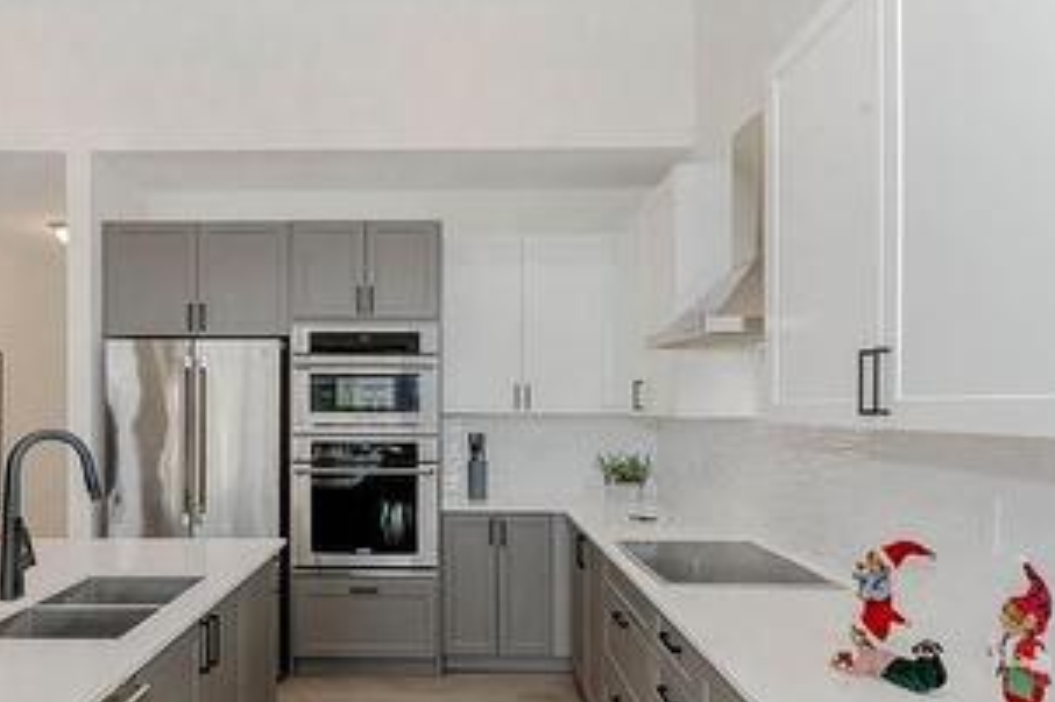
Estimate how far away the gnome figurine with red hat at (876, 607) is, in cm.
176.0
